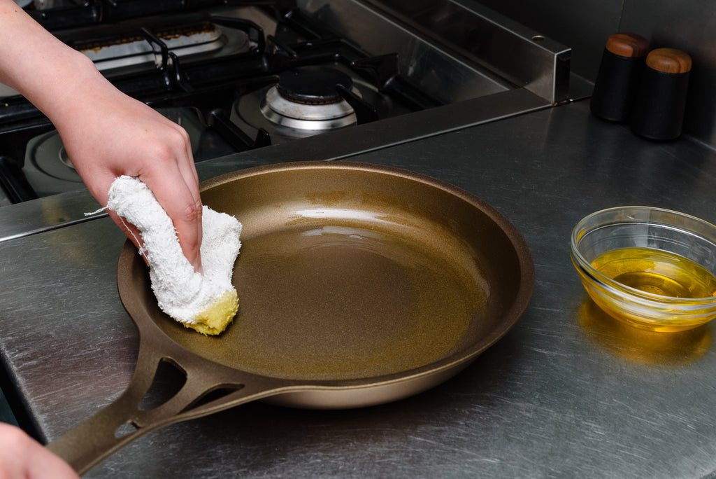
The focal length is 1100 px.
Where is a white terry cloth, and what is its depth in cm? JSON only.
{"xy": [175, 266], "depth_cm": 75.1}
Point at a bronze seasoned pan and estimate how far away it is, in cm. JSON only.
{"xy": [327, 297], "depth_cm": 80.4}
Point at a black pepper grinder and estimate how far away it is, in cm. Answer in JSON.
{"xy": [661, 94], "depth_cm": 99.2}
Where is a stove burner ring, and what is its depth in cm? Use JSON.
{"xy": [307, 113], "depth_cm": 107.6}
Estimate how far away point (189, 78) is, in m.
1.12
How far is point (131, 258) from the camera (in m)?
0.76
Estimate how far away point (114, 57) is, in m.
1.17
